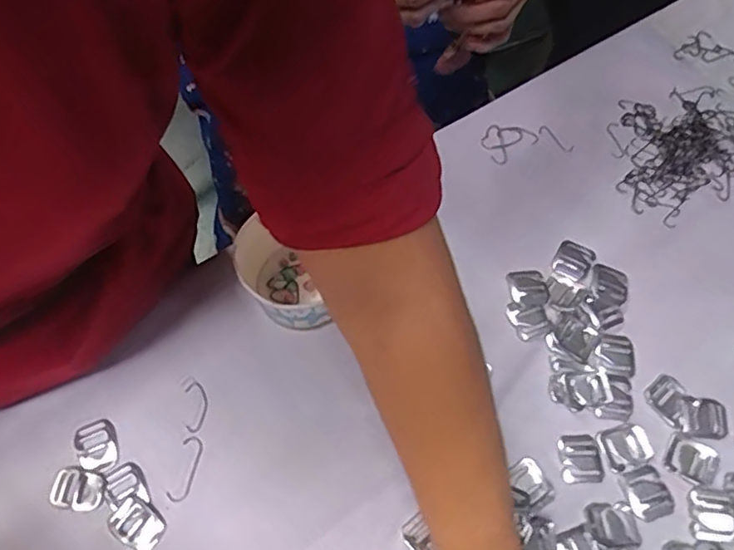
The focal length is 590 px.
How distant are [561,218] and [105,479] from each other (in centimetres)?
43.6

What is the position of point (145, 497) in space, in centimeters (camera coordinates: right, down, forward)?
(-16.5, 16.5, 43.2)

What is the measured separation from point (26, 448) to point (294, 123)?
376 mm

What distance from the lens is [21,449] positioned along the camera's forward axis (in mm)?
441

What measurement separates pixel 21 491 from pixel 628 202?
1.838 ft

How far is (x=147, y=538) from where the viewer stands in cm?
41.9

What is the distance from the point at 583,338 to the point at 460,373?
9.17 inches

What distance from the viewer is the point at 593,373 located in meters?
0.472

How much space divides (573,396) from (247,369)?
10.25 inches

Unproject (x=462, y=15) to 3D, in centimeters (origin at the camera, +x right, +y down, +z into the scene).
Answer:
(7.5, -20.4, 46.5)

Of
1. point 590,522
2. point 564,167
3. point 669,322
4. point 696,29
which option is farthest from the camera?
point 696,29

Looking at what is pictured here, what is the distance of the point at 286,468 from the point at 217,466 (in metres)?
0.053

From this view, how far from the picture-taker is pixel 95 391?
458 mm

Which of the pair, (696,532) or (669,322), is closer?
(696,532)

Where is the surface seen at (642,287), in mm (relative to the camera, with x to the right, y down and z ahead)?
(232, 10, 507)

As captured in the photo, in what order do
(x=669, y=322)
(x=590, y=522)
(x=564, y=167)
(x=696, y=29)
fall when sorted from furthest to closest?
1. (x=696, y=29)
2. (x=564, y=167)
3. (x=669, y=322)
4. (x=590, y=522)

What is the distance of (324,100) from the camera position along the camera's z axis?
0.217 m

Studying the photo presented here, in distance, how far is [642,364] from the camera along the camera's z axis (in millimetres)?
479

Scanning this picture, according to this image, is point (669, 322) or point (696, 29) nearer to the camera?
point (669, 322)

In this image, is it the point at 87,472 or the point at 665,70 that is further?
the point at 665,70

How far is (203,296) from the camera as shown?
1.622 ft

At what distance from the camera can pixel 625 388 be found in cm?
47.1

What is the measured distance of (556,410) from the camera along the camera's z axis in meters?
0.465
